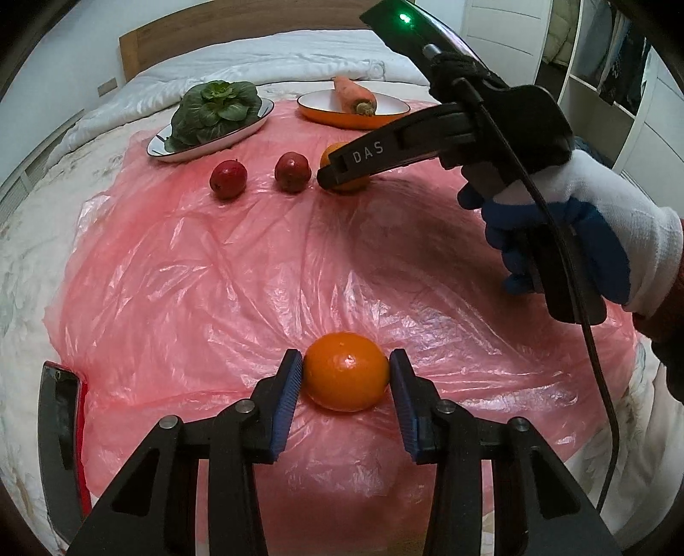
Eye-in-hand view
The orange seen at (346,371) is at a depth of 10 centimeters.
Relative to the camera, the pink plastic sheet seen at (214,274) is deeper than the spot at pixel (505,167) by 6 centimeters.
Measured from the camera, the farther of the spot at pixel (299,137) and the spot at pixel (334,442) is the spot at pixel (299,137).
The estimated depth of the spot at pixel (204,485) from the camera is 8 centimeters.
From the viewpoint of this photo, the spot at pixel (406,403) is 8 centimeters away.
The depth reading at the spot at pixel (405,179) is 22 centimeters.
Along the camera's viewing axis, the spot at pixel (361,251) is 17 centimeters out.
